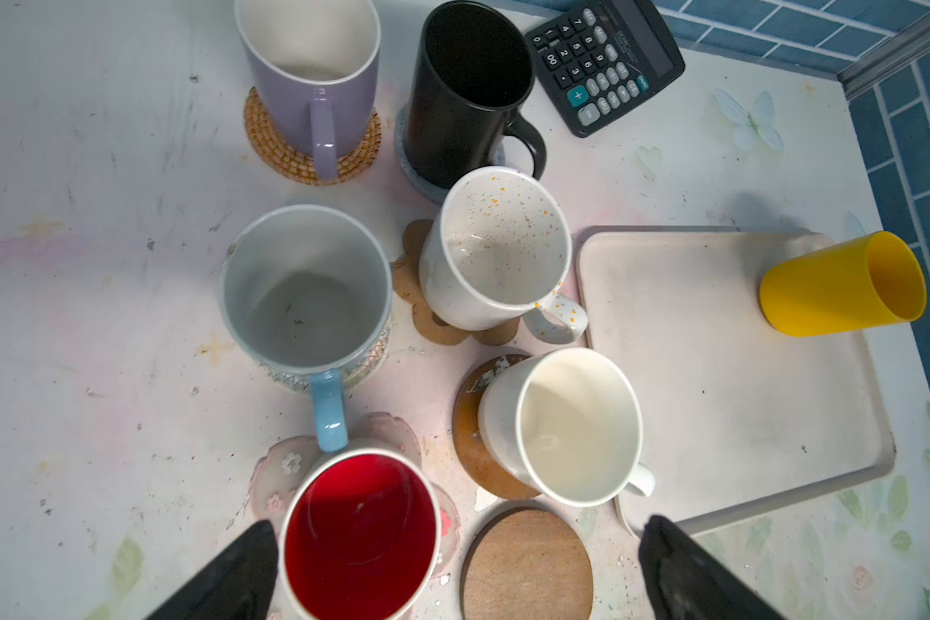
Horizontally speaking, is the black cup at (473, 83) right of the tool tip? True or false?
True.

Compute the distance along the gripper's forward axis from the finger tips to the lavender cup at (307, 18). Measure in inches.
Around 10.7in to go.

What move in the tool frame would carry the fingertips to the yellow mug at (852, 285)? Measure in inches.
Measured from the fingertips in the gripper frame, the yellow mug at (852, 285) lies 14.4in right, 1.5in down and 9.9in forward.

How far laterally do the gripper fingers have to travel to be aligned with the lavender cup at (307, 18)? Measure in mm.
105mm left to line up with the lavender cup at (307, 18).

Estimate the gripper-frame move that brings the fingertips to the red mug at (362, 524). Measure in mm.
The hand-frame displacement from the fingertips to the red mug at (362, 524) is 65mm left, 153mm down and 114mm forward.

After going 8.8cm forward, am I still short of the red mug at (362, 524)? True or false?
True.

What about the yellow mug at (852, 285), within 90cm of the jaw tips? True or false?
True.

